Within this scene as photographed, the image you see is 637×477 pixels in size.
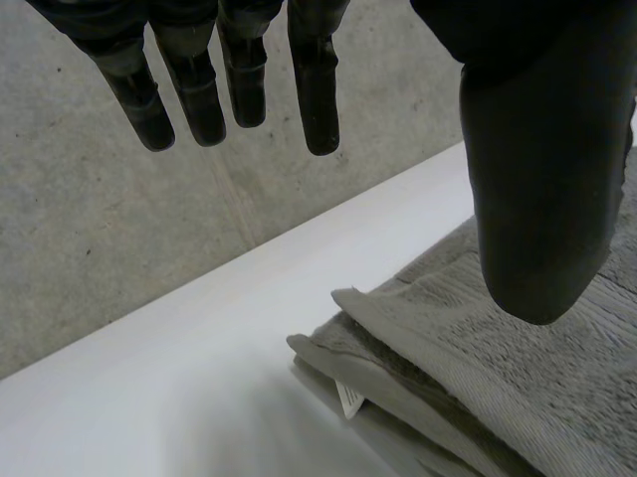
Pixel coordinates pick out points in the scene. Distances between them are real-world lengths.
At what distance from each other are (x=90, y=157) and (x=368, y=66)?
1.585 feet

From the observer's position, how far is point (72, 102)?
486 mm

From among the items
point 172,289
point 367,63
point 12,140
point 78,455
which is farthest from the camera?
point 367,63

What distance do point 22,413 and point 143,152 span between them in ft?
1.105

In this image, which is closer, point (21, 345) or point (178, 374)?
point (178, 374)

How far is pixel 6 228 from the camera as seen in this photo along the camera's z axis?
0.467 meters

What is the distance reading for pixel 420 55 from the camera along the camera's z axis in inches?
29.93

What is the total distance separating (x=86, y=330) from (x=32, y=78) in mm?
322

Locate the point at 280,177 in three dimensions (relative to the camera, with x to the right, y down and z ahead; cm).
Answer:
(-6.4, -10.5, 63.9)

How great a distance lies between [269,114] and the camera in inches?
24.36

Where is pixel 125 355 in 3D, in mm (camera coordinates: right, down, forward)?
(-223, 131, 448)

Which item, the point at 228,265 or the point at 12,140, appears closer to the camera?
the point at 12,140

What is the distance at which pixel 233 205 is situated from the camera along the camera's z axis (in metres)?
0.606

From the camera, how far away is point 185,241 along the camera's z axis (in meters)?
0.575

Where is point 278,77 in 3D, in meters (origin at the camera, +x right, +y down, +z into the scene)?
(-0.066, -0.263, 0.619)

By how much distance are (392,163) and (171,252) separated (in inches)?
17.13

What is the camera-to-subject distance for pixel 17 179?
0.467 meters

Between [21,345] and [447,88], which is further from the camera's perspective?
[447,88]

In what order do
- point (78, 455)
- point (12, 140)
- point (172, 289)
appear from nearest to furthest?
point (78, 455) < point (12, 140) < point (172, 289)

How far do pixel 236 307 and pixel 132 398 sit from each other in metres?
0.142

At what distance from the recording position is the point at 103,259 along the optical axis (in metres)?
0.522

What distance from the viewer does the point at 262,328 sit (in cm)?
40.8

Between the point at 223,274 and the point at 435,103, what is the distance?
0.548 metres
